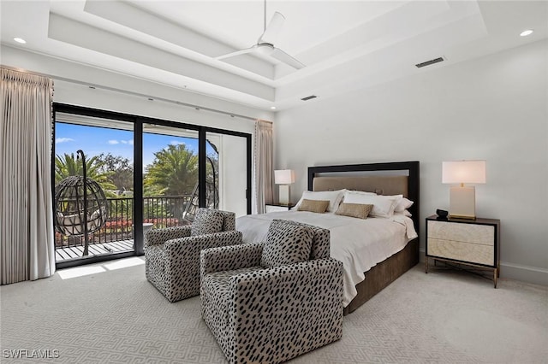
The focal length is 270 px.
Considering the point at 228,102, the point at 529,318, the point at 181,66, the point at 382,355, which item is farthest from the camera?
the point at 228,102

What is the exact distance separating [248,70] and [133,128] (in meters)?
2.06

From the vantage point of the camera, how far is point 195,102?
4750 mm

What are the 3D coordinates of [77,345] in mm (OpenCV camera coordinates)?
(-1417, 1182, 1953)

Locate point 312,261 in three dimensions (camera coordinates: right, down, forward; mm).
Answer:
(283, 575, 1966)

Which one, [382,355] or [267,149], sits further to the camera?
[267,149]

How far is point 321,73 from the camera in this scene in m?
4.51

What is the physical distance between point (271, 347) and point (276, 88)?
4575 mm

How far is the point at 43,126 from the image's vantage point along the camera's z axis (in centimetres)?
329

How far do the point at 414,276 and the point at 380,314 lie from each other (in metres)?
1.26

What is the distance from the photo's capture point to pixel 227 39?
3.89 metres

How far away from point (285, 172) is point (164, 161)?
2.26 m

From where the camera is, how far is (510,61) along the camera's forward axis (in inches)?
127

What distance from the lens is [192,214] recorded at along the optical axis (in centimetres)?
501

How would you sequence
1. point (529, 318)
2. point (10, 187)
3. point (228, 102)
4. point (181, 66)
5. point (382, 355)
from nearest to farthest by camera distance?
point (382, 355) → point (529, 318) → point (10, 187) → point (181, 66) → point (228, 102)

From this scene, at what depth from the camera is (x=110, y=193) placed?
13.6ft

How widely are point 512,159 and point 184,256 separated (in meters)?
3.89

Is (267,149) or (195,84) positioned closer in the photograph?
(195,84)

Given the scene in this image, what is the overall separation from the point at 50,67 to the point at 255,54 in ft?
9.10

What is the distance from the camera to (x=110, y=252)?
4.14 metres

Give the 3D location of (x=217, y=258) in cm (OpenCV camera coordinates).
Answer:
(-47, 63, 223)

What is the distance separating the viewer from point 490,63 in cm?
337

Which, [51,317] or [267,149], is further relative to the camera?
[267,149]
